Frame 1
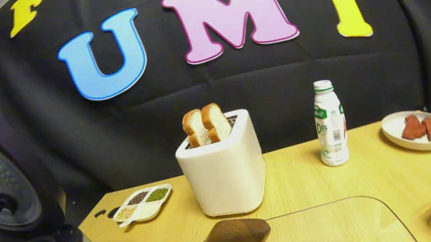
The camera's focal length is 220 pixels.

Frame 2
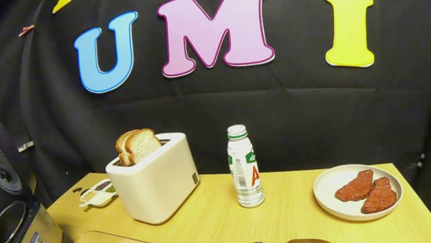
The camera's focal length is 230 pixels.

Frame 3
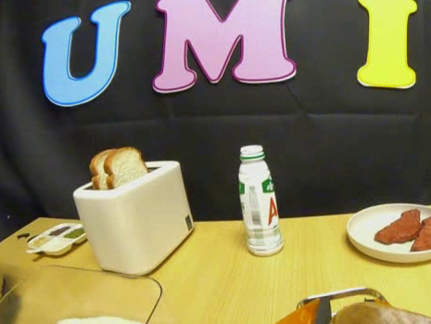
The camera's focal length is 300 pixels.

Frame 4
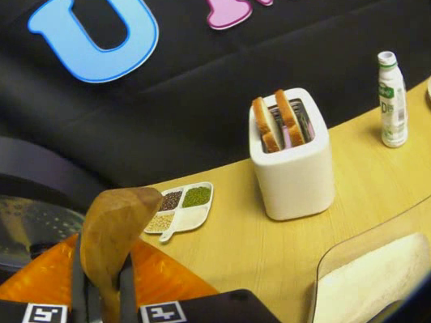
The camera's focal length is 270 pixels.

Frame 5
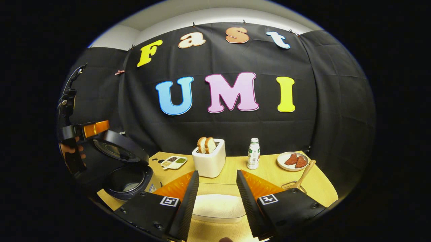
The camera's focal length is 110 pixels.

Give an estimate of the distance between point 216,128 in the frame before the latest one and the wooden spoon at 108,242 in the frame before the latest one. 63.5 cm
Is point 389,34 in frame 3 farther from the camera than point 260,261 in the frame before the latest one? yes
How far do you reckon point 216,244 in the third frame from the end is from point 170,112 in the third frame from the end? 39.0 cm
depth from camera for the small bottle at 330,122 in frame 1 39.6 cm
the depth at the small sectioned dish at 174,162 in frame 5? 65.1 cm
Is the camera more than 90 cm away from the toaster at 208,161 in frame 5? no
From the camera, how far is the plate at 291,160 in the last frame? 50.1 cm
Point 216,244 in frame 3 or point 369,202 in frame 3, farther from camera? point 369,202 in frame 3
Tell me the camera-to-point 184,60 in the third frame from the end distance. 73.7 cm
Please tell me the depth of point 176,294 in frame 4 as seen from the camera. 8.9 cm
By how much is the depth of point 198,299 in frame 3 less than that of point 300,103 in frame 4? 8.8 cm
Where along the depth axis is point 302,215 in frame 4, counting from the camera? 46.8 cm
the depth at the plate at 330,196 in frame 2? 41.4 cm
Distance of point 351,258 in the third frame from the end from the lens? 42.0 cm
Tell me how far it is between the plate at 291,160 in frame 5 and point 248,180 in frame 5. 60.0 cm
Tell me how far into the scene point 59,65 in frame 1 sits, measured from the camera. 61.1 cm
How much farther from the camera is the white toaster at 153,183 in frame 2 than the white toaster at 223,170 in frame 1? 11.6 cm
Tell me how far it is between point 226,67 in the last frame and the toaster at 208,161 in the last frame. 71.4 cm
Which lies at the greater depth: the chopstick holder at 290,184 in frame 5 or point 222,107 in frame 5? point 222,107 in frame 5
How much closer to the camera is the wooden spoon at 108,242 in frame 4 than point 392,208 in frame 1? 13.7 cm
